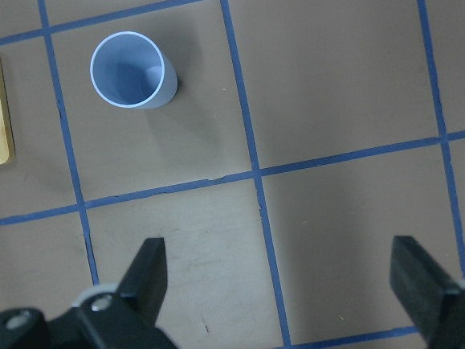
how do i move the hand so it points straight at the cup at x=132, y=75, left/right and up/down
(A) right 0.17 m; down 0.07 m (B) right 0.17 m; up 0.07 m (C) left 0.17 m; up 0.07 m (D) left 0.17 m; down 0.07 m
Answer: (C) left 0.17 m; up 0.07 m
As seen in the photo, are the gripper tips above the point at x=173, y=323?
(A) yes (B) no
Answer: (A) yes
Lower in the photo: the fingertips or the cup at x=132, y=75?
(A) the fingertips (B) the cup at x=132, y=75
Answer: (A) the fingertips
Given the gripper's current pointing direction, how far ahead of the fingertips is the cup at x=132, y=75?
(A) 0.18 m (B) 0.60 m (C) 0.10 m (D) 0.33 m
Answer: (D) 0.33 m
